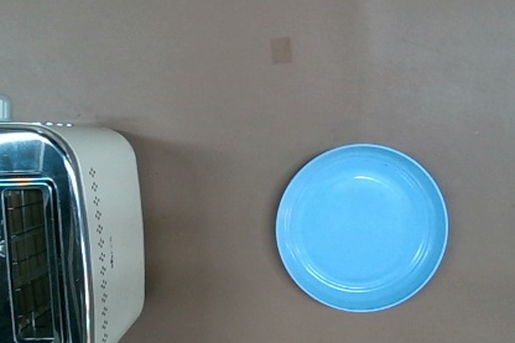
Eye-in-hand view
(1) Find the toaster in the camera frame (x right, y down, z forward) and report its coordinates in cm.
Solution: -17.4, 0.0, 40.7
